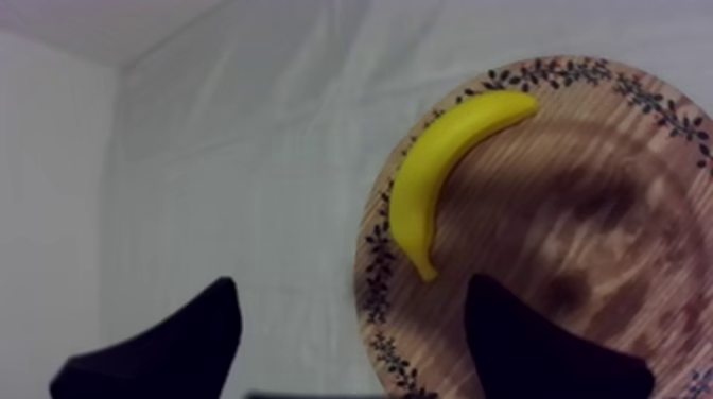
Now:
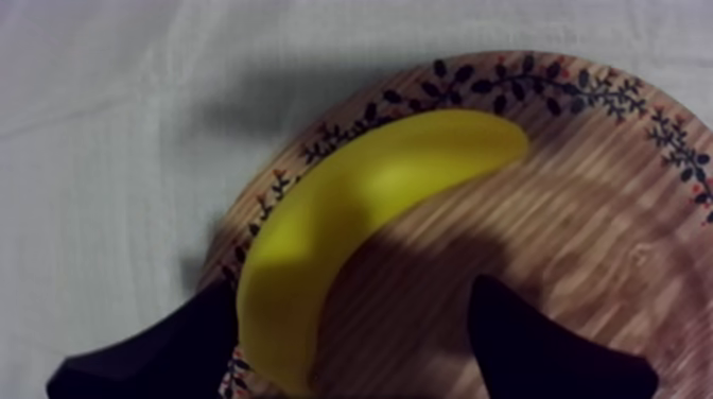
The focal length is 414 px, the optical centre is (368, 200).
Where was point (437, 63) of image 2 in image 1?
[490, 71]
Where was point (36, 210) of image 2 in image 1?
[245, 188]
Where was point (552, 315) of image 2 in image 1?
[574, 206]
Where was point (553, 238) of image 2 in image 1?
[566, 158]
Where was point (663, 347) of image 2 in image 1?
[660, 228]
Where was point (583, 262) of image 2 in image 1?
[588, 171]
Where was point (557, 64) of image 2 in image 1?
[554, 61]
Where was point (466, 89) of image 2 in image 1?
[506, 83]
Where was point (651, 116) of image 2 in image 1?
[616, 78]
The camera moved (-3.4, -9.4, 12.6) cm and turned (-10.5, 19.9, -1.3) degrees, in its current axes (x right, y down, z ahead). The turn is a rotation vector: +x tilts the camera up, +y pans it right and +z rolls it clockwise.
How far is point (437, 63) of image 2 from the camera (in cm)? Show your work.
In image 1: (490, 71)
Lens distortion: too large to triangulate
Depth by eye: about 15.7 cm
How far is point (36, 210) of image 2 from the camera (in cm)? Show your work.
In image 1: (245, 188)
Lens distortion: too large to triangulate
Depth by eye: about 21.5 cm
